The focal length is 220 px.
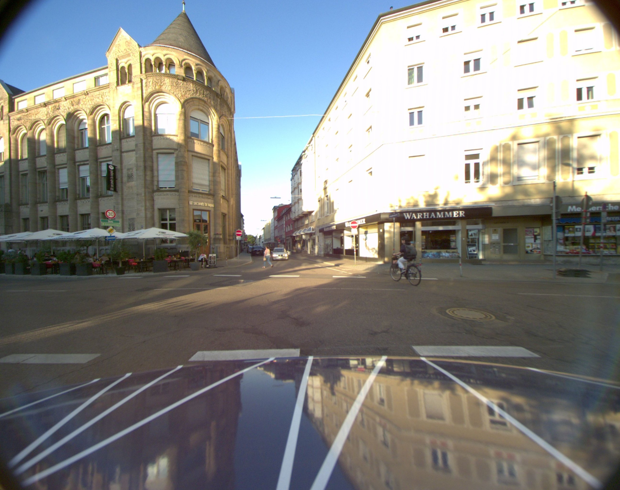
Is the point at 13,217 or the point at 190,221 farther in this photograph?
the point at 13,217

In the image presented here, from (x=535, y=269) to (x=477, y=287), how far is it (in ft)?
25.7

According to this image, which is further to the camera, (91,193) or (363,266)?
(91,193)

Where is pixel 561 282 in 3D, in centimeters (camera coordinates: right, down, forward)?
(1013, 141, 883)

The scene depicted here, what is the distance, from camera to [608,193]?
40.4 feet

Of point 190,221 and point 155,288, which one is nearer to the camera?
point 155,288

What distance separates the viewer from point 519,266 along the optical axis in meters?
13.4

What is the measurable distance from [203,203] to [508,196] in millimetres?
25069

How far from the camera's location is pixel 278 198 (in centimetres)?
2804

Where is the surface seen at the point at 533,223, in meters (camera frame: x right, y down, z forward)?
(14.29, -1.56, 14.00)

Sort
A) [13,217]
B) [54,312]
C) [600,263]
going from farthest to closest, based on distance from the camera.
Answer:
1. [13,217]
2. [600,263]
3. [54,312]

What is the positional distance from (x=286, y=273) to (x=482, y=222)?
13463 mm

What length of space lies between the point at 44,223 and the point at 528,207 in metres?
47.3

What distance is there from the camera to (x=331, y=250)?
2576cm

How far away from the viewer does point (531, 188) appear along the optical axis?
43.6 ft

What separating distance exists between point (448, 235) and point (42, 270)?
1151 inches

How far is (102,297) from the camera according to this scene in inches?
297

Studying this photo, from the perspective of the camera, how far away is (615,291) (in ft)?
24.4

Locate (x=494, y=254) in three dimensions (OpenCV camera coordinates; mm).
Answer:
(12235, 456, 14576)

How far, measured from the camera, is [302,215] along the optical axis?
124 ft

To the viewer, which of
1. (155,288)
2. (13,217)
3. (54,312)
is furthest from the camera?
(13,217)

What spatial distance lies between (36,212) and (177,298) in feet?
113

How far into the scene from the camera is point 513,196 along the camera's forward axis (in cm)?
1351
